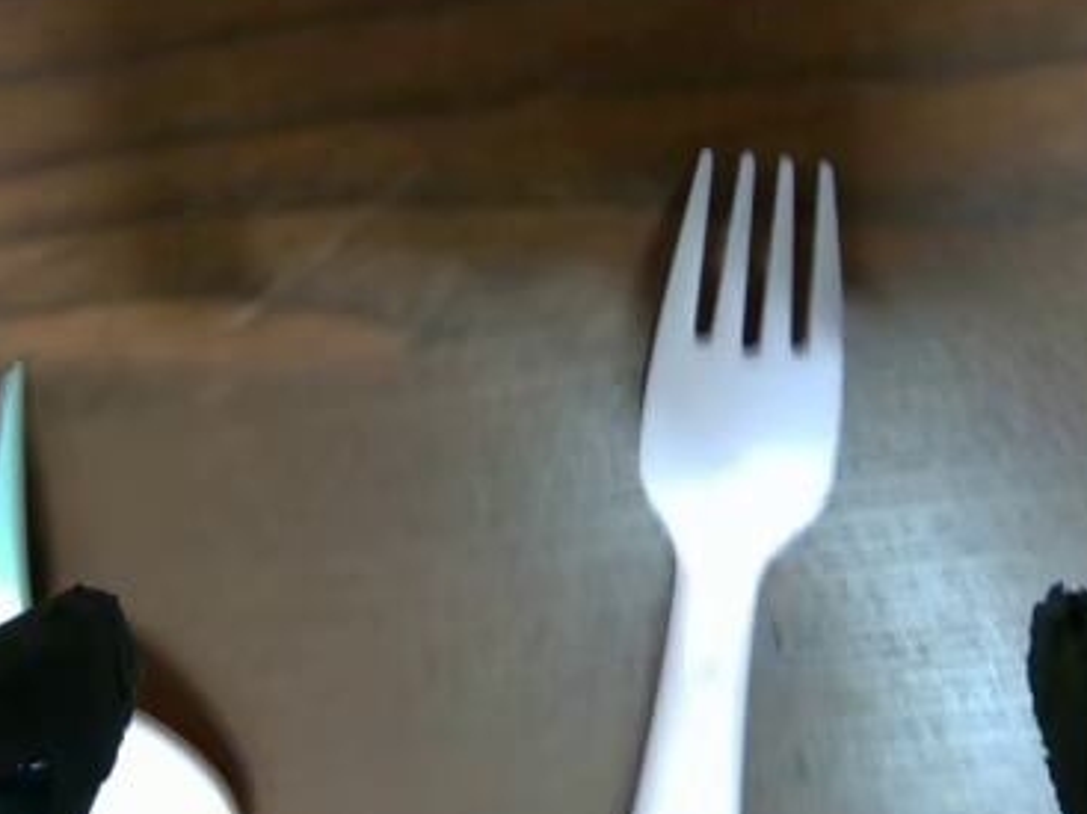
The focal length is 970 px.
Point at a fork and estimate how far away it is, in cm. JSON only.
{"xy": [736, 401], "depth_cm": 12.3}
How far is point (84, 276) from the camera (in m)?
0.14
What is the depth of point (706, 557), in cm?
13.5
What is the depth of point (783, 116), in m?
0.12
